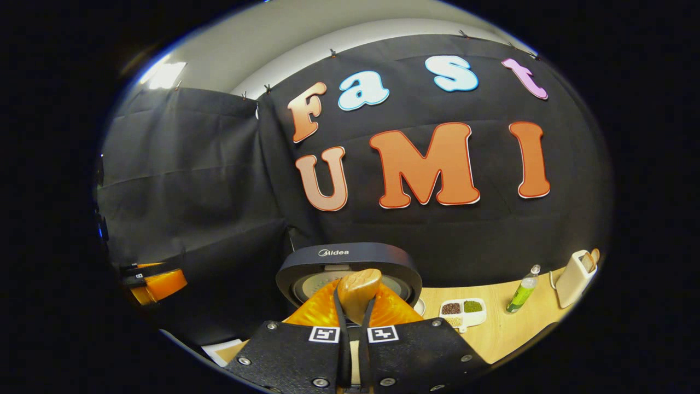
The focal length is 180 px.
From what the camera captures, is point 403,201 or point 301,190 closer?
point 403,201

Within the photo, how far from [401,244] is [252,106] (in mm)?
1338

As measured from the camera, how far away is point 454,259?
1.828ft

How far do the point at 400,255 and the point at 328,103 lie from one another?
0.799 metres

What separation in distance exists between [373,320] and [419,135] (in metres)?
0.617

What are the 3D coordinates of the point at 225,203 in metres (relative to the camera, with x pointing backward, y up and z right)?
(-0.707, -0.015, -0.625)

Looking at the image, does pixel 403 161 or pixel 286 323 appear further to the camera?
pixel 403 161

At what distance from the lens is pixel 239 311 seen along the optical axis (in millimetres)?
595

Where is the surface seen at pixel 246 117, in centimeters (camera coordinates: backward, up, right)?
(-87.9, 62.5, -69.4)

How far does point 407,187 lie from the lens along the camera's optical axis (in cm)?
60.2

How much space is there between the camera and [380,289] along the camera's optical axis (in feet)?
0.378

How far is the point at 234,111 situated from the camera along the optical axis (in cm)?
79.2

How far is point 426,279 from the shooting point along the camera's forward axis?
2.044ft

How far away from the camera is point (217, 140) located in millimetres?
693

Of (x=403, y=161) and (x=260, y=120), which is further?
(x=260, y=120)

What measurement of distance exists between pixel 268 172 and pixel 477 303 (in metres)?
1.261

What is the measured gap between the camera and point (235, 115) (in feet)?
2.620
